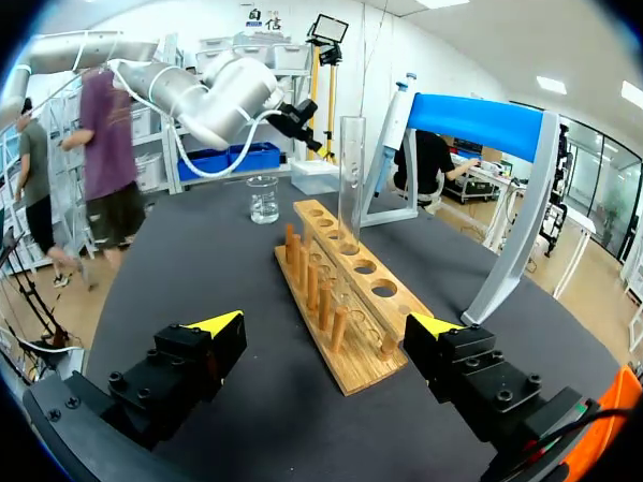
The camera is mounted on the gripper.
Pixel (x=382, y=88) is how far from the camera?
About 227.7 cm from the camera.

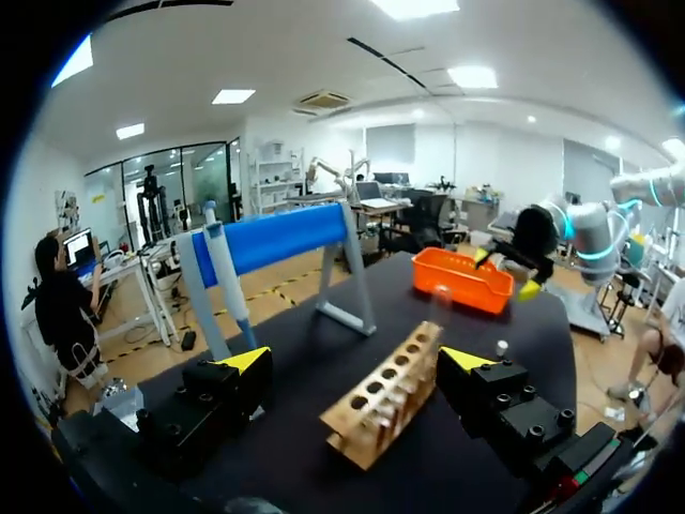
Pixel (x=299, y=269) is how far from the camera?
About 267.3 cm from the camera.

